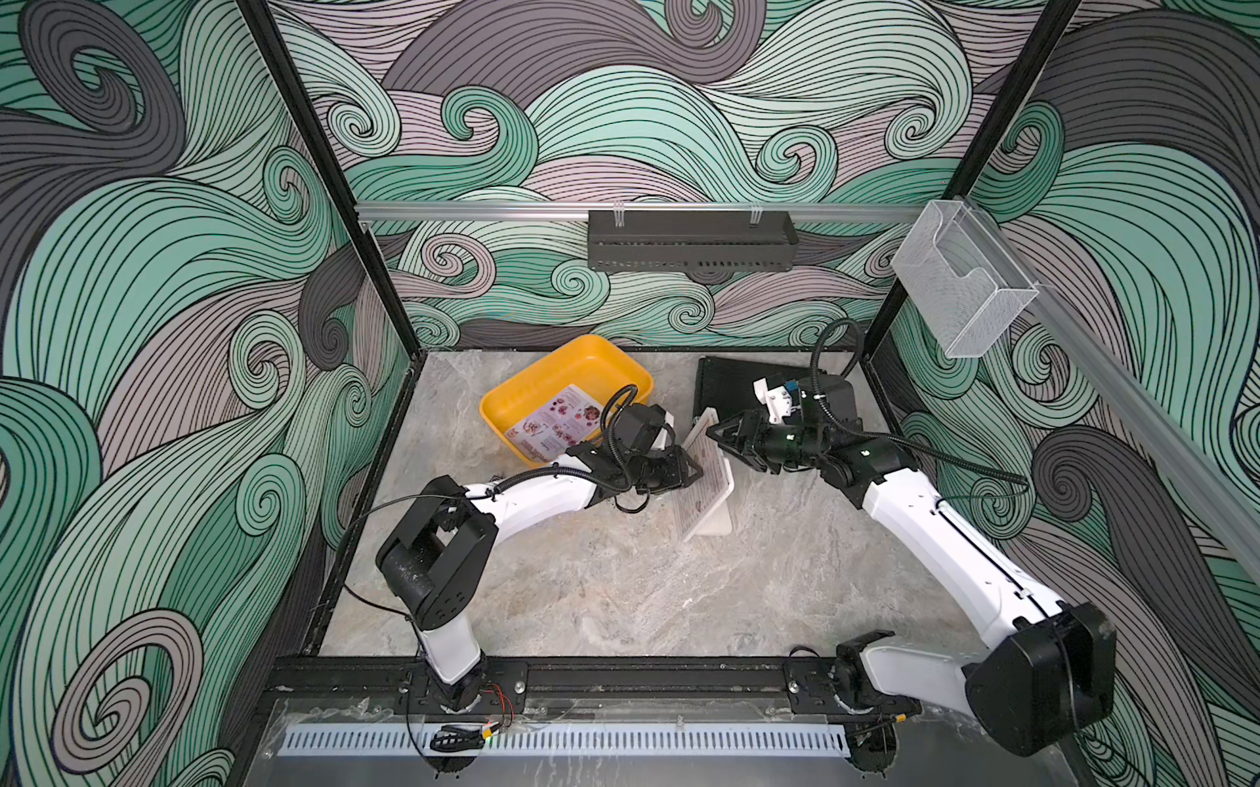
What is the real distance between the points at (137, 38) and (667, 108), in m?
0.713
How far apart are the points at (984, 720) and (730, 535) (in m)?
0.483
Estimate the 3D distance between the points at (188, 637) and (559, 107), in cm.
96.9
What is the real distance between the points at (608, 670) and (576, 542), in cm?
22.3
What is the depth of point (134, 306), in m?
0.552
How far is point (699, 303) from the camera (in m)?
1.187
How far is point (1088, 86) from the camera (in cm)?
69.9
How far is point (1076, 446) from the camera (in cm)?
70.7
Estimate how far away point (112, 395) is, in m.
0.530
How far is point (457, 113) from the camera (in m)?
0.849
